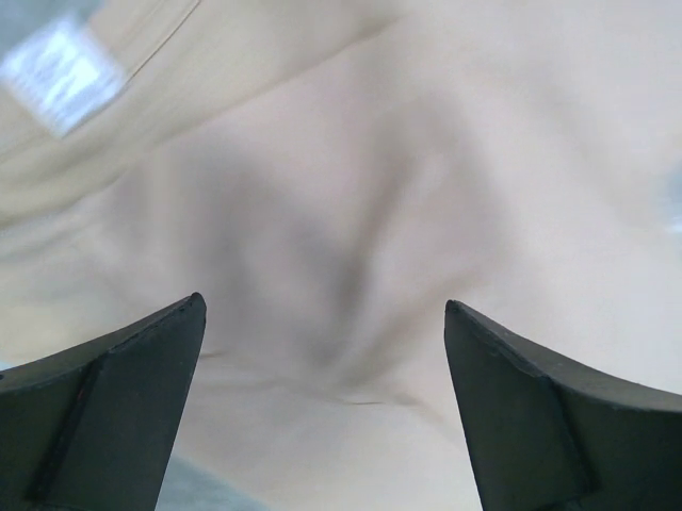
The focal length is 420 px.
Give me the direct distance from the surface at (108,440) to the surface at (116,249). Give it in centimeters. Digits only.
13.2
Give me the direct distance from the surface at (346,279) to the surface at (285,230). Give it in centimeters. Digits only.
4.7
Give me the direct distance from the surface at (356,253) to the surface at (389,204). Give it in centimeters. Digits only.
3.3
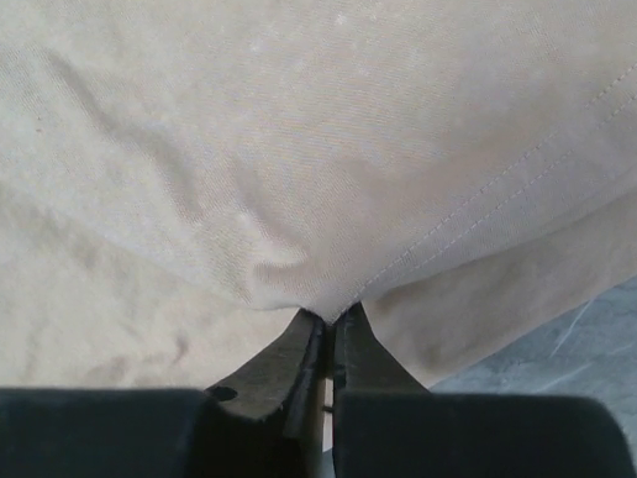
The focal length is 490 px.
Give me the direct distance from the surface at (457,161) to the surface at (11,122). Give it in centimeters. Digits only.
14.1
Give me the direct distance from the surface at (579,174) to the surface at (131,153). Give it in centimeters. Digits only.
14.0
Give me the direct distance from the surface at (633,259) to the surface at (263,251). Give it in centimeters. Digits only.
12.4
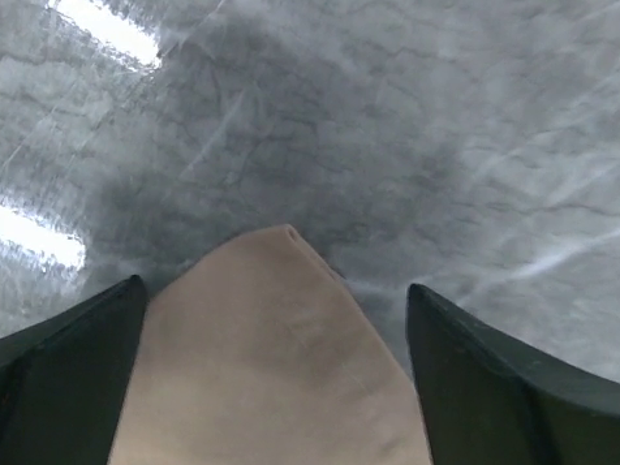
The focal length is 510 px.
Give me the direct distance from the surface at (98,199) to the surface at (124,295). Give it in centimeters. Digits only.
3.0
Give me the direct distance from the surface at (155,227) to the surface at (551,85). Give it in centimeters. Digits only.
12.6
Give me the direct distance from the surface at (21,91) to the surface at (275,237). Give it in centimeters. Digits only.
8.0
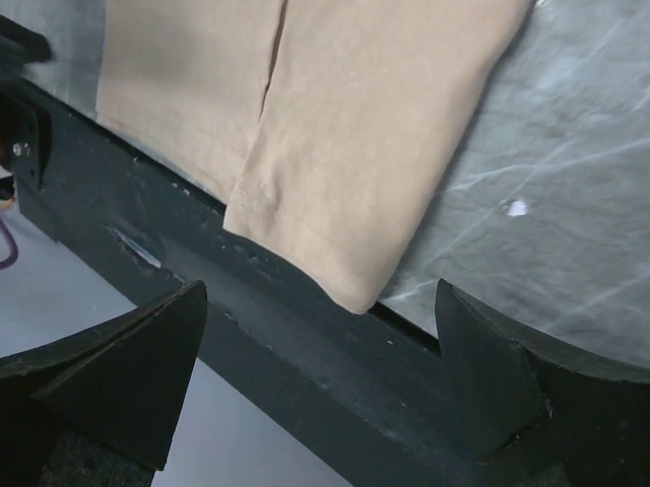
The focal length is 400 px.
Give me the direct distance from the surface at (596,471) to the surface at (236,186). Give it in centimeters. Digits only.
19.3
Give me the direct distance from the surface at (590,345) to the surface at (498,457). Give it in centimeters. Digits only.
9.3
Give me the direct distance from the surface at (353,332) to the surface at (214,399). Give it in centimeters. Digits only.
14.6
